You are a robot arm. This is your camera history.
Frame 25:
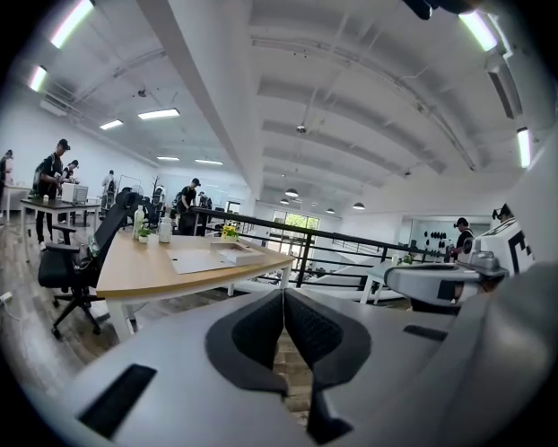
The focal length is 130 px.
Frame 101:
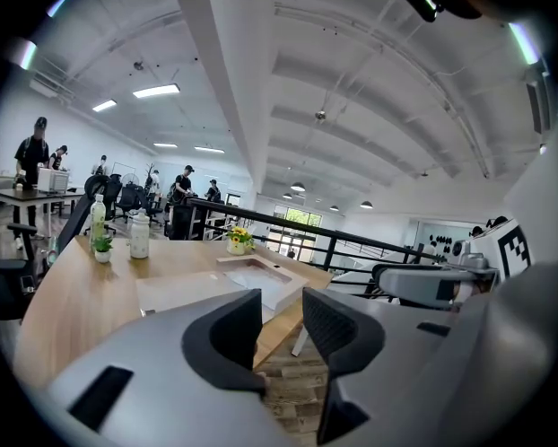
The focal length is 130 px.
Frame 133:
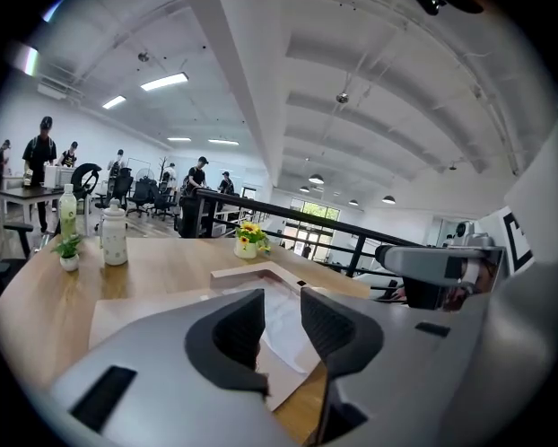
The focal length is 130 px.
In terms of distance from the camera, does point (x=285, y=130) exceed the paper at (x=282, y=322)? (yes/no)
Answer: Yes.
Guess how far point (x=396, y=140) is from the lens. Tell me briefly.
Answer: Point (x=396, y=140) lies at roughly 2.69 meters from the camera.
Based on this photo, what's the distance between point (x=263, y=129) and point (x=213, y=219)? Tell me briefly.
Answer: Between point (x=263, y=129) and point (x=213, y=219), the distance is 1.80 meters.
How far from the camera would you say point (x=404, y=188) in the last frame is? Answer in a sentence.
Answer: The image puts point (x=404, y=188) in the last frame at a depth of 4.56 meters.
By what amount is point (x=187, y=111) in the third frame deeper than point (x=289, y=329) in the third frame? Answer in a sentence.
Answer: The range offset of point (x=187, y=111) in the third frame beyond point (x=289, y=329) in the third frame is 2.93 meters.
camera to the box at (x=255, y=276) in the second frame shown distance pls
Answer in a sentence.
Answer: The range from the camera to the box at (x=255, y=276) in the second frame shown is 0.55 meters.
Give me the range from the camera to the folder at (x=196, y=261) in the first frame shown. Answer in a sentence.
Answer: The distance between the lens and the folder at (x=196, y=261) in the first frame shown is 0.64 meters.
